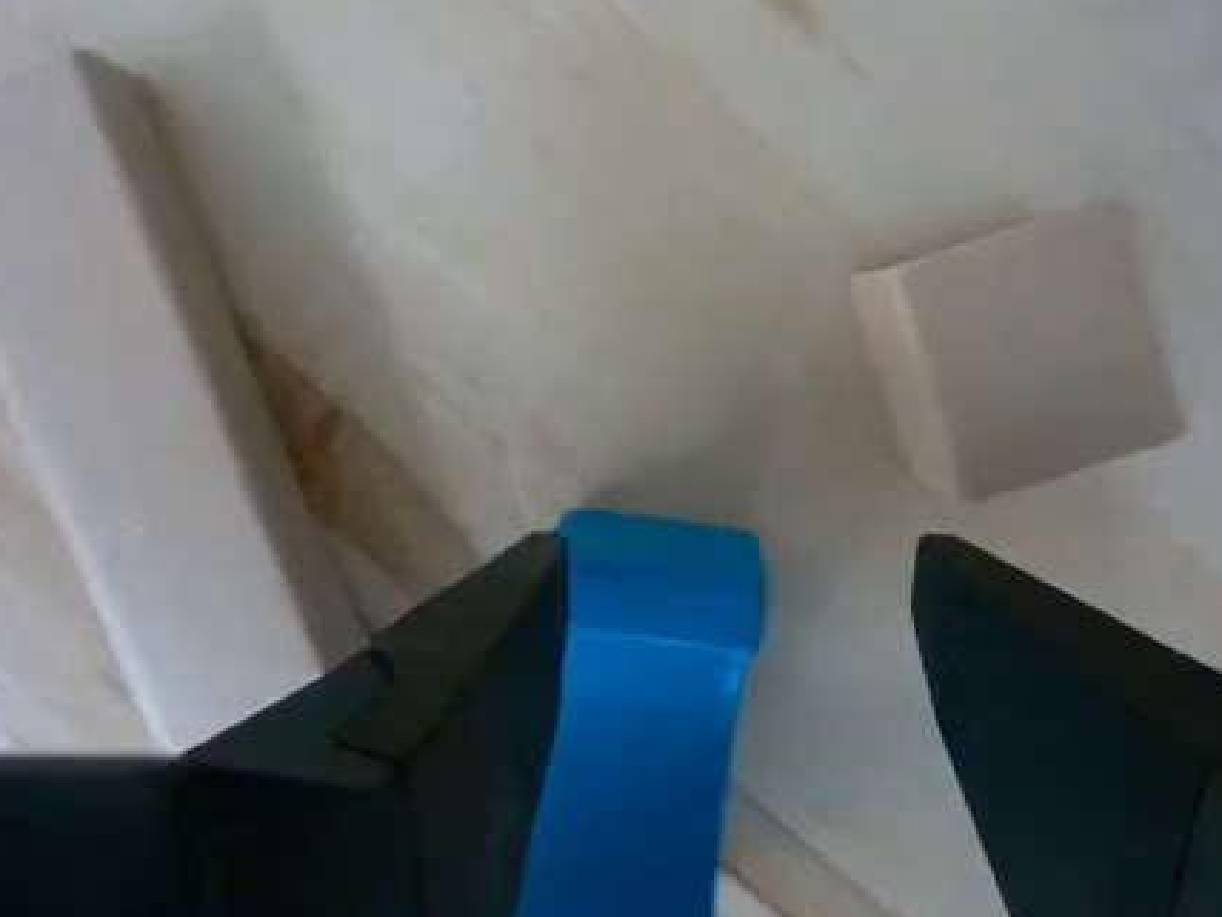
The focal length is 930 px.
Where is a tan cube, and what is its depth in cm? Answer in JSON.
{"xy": [1020, 349], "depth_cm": 11.0}
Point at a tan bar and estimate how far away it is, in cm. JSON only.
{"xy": [95, 387], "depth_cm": 13.0}
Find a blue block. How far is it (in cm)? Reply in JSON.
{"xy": [655, 684], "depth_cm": 11.5}
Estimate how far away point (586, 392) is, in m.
0.141
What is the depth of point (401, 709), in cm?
6.4
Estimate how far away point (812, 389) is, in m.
0.139
